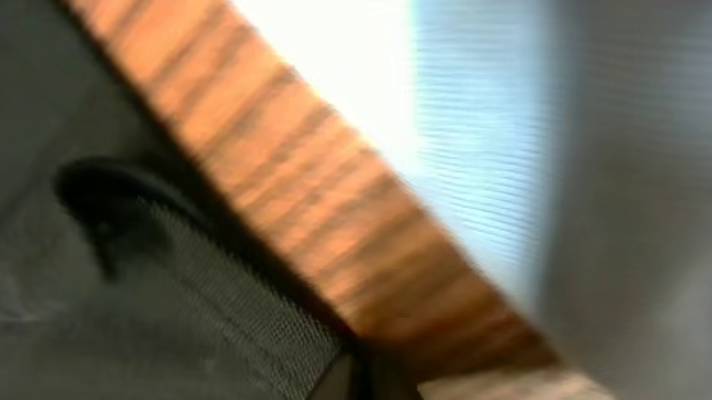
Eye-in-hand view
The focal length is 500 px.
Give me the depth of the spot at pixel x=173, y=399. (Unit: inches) I'd estimate 4.8 inches.
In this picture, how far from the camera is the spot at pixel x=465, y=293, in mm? About 86 millimetres from the camera.
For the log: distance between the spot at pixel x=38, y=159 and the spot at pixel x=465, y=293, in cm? It's about 9.6 centimetres.
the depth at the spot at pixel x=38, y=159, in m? Looks like 0.110 metres.
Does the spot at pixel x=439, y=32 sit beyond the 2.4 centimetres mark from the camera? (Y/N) Y
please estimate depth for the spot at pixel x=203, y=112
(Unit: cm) Estimated at 9.2 centimetres.
